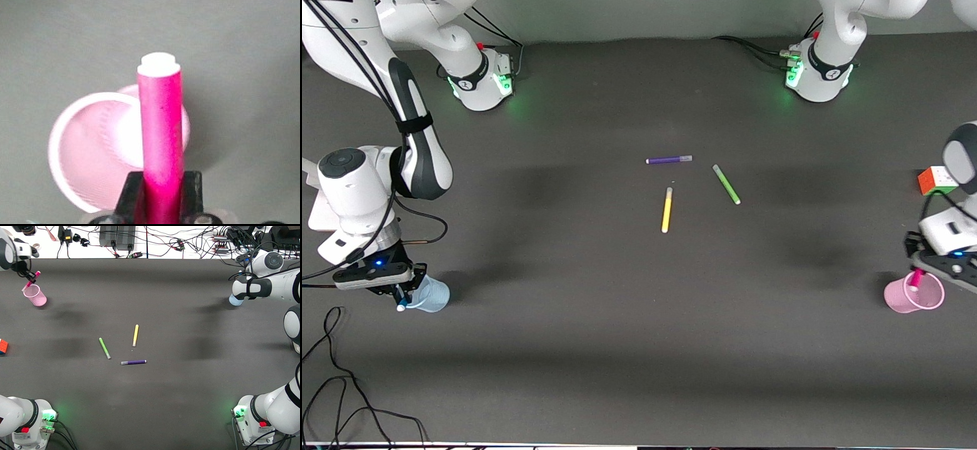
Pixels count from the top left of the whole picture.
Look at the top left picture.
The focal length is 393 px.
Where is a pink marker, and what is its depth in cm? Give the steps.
Position in the image: (163, 140)
Opposite edges: (144, 178), (183, 175)
Apparent size = √((183 - 144)² + (178 - 175)²) = 39 px
Real size ≈ 1.5 cm
Distance = focal length × real size / apparent size = 393 × 1.5 / 39 = 15.1 cm
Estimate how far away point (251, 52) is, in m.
0.346
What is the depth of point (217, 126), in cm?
35.3
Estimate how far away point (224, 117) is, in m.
0.352
